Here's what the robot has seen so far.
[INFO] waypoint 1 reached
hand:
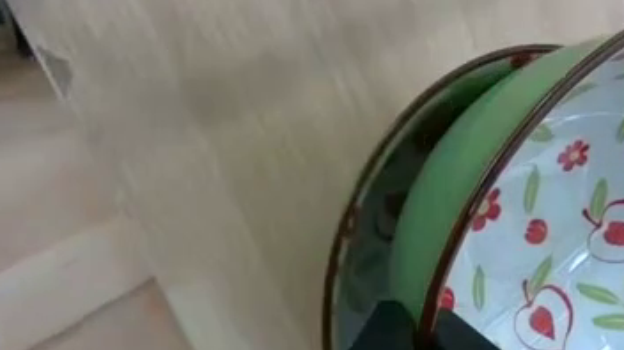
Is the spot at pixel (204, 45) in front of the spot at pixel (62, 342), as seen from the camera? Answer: yes
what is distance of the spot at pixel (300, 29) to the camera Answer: Somewhere near 17.0 centimetres.
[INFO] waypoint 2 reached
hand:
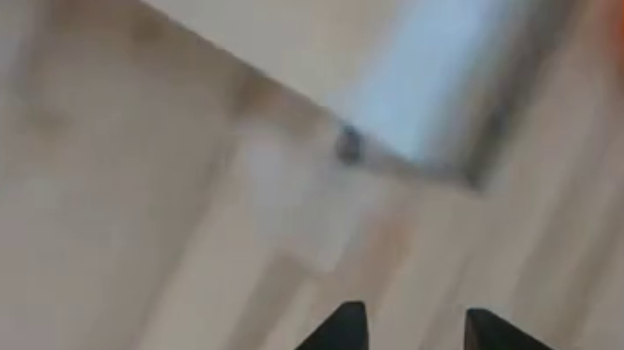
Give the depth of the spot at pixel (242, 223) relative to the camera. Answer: Maybe 39.1 centimetres.
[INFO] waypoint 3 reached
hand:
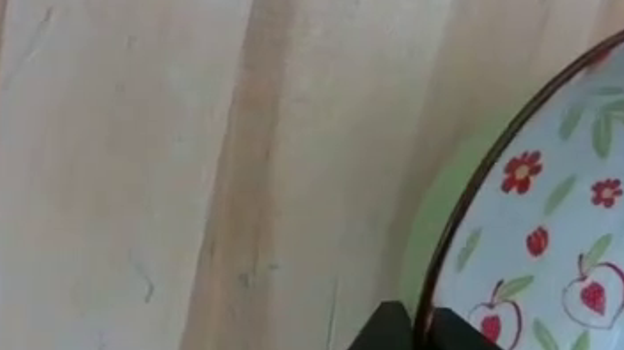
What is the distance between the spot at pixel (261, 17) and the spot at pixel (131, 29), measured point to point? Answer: About 3.0 centimetres apart.
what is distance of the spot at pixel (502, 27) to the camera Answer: I'd say 17.2 centimetres.
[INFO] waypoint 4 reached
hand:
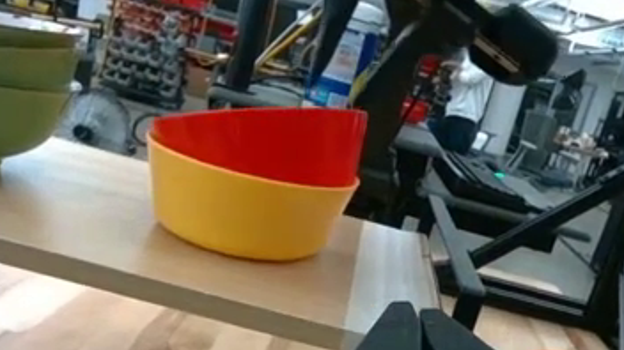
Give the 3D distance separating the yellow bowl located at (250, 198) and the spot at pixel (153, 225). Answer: It comes to 6.5 centimetres.
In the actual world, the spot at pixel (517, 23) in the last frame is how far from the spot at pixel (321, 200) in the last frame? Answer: Somewhere around 16.2 centimetres.
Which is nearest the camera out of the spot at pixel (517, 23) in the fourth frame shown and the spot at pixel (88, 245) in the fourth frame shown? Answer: The spot at pixel (88, 245) in the fourth frame shown, it seems.
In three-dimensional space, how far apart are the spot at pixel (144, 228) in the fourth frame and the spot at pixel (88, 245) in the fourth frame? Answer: roughly 3.7 centimetres
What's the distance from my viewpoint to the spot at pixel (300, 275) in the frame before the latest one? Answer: Roughly 16.2 centimetres.
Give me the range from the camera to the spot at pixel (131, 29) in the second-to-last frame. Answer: Maybe 13.7 centimetres.
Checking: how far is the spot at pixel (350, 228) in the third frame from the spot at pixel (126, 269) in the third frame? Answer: I get 6.1 centimetres.
